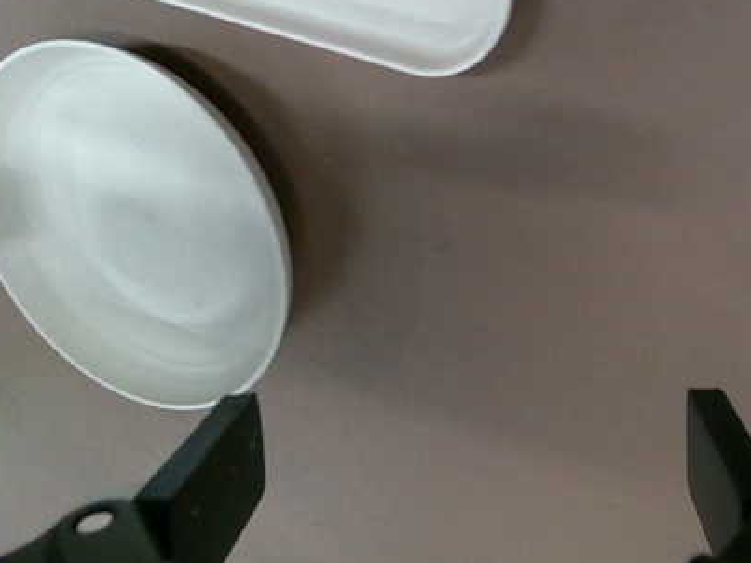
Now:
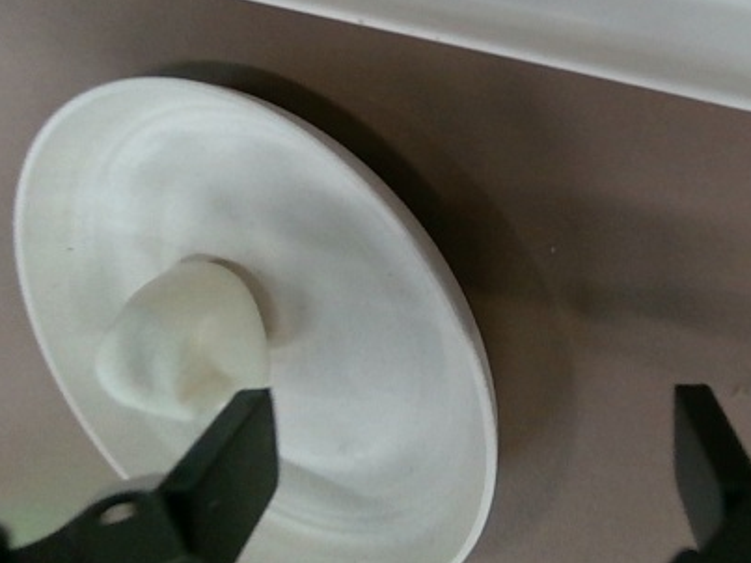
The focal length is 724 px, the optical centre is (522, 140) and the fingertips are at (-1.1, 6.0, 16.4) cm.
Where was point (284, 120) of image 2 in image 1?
[161, 74]
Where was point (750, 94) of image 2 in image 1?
[420, 66]
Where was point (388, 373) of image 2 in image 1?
[228, 249]
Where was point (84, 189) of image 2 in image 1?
[16, 119]
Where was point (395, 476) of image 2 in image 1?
[234, 322]
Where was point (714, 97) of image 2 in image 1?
[403, 67]
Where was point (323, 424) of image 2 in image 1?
[185, 289]
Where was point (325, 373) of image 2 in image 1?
[187, 252]
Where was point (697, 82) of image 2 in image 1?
[395, 58]
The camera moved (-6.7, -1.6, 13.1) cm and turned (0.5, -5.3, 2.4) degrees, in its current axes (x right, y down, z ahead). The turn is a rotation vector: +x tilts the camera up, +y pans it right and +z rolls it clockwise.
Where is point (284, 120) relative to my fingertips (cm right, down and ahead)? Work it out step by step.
Same point in image 1: (161, 74)
Lens distortion: too large to triangulate
Depth ≈ 20.8 cm
Right of the camera = (x − centre x) × depth ÷ focal length = (284 − 522) × 20.8 ÷ 724 = -6.8 cm
Down from the camera = (y − centre y) × depth ÷ focal length = (120 − 140) × 20.8 ÷ 724 = -0.6 cm
Offset = (right, down, depth) − fingertips = (-6.8, -0.6, 20.8) − (-1.1, 6.0, 16.4) = (-5.7, -6.6, 4.4) cm
Between the fingers? no
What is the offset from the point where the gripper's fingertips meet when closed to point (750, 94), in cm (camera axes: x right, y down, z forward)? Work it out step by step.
Same point in image 1: (420, 66)
Lens distortion: small
Corrected for the turn = (420, 66) rotated by (-0.5, 5.3, -2.4) degrees = (485, 76)
Disparity in x = 485 − 750 = -265 px
Pixels from centre = 485 − 522 = -37 px
Depth = (focal length × move right − pixels from centre × move ahead) ÷ disparity = (724 × (-6.7) − (-37) × 13.1) ÷ (-265) = (-4850.8 − (-484.7)) ÷ (-265) = -4366.1 ÷ (-265) = 16.5 cm
Right of the camera = (x − centre x) × depth ÷ focal length = (750 − 522) × 16.5 ÷ 724 = 5.2 cm
Down from the camera = (y − centre y) × depth ÷ focal length = (94 − 140) × 16.5 ÷ 724 = -1.0 cm
Offset = (right, down, depth) − fingertips = (5.2, -1.0, 16.5) − (-1.1, 6.0, 16.4) = (6.3, -7.0, 0.1) cm
Between the fingers? no
